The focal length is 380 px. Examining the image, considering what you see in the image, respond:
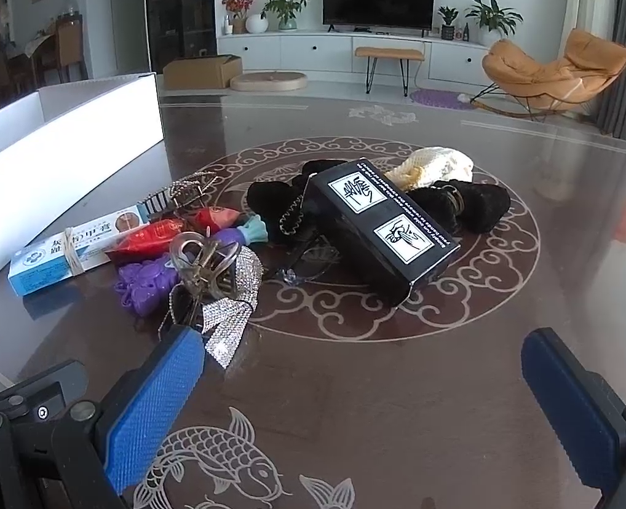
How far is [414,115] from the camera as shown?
0.56 metres

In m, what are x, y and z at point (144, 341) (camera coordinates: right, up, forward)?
(-0.111, -0.058, 0.226)

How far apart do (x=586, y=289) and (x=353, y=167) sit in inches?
8.18

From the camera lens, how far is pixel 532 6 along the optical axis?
2.04 m

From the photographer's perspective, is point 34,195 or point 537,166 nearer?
point 34,195

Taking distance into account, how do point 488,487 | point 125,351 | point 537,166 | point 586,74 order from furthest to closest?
point 586,74, point 537,166, point 125,351, point 488,487

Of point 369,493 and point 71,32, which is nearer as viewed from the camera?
point 369,493

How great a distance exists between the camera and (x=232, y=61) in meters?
2.66

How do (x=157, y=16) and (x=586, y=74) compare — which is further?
(x=157, y=16)

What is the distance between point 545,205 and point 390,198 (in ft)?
0.67

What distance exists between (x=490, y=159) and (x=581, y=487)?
39.7 cm

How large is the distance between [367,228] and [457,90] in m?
2.73

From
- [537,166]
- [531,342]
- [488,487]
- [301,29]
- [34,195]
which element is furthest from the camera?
[301,29]

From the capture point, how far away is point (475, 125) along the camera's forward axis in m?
0.53

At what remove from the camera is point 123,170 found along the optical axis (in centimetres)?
42.9

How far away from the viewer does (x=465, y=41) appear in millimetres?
2358

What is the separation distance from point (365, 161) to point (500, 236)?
5.41 inches

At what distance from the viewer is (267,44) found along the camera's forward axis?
2677mm

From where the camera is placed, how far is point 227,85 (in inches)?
105.88

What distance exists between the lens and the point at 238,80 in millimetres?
2643

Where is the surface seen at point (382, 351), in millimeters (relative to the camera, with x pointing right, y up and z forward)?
(40, -58, 216)

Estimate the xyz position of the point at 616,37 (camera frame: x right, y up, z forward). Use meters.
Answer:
(2.048, 1.455, 1.633)

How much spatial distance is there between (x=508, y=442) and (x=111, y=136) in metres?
0.49
